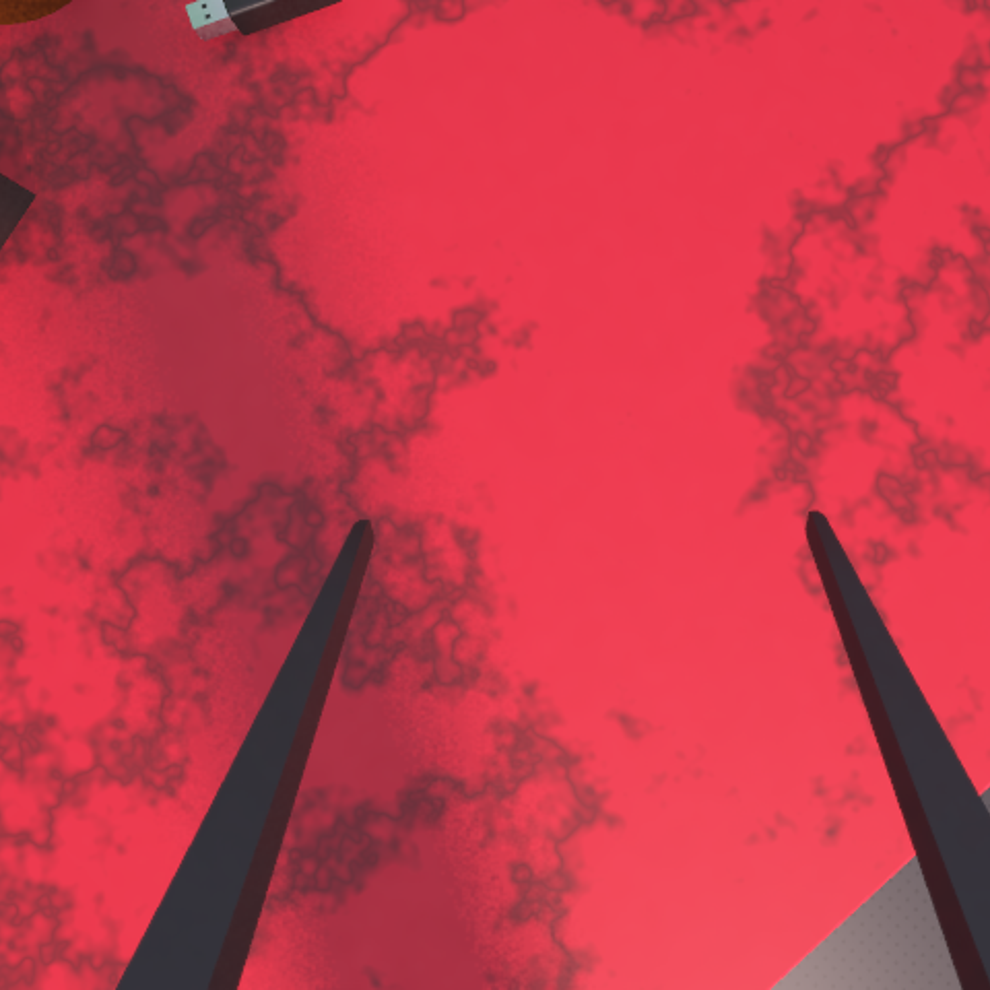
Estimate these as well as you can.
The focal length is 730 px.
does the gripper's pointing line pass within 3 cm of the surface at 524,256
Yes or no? Yes
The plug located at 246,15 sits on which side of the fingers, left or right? left
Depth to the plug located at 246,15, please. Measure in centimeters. 22.8
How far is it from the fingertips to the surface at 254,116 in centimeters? 19.5
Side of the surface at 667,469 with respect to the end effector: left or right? right
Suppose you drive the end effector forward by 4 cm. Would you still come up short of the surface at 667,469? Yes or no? Yes
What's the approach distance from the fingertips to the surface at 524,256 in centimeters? 12.9
